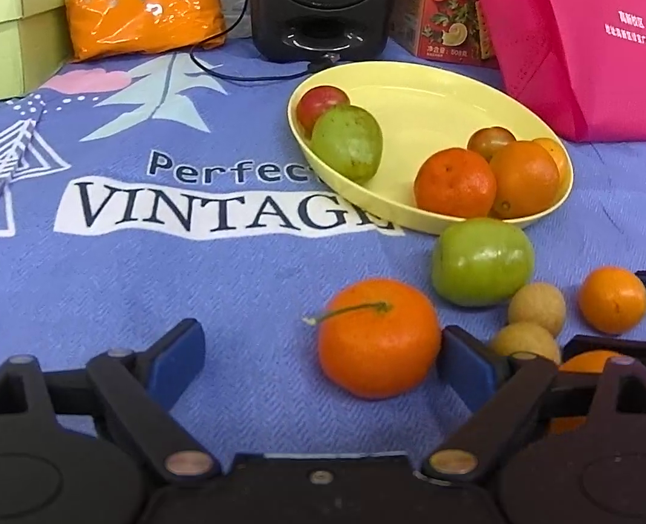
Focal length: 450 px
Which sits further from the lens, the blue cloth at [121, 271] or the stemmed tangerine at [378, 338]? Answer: The blue cloth.
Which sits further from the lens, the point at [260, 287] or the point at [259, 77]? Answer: The point at [259, 77].
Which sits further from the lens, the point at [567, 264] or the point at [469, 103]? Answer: The point at [469, 103].
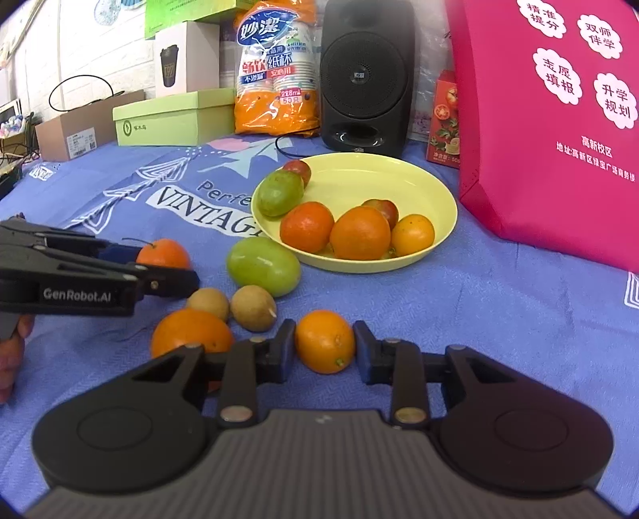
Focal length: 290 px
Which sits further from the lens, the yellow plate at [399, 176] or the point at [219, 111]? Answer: The point at [219, 111].
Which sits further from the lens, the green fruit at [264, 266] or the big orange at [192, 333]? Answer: The green fruit.
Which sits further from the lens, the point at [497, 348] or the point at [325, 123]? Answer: The point at [325, 123].
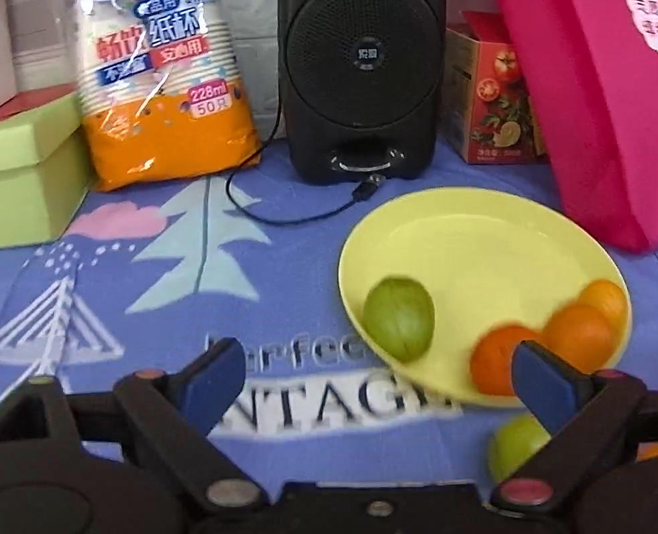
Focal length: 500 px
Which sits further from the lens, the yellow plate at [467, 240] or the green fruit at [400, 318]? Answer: The yellow plate.
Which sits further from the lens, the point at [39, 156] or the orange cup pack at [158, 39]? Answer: The orange cup pack at [158, 39].
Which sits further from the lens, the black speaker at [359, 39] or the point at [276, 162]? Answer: The point at [276, 162].
